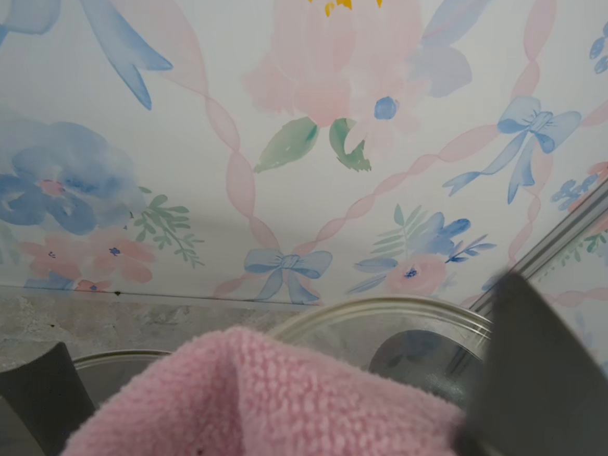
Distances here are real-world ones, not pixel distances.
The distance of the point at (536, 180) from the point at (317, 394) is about 65.9 cm.
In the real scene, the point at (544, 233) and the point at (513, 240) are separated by 7.2 cm, point to point.
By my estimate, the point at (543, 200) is 61.8 cm from the camera.
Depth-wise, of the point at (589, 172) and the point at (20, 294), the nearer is the point at (20, 294).
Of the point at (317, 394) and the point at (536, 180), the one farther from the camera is the point at (536, 180).
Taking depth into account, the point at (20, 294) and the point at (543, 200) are 81.1 cm apart.
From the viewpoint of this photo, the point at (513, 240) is 67.7 cm away.
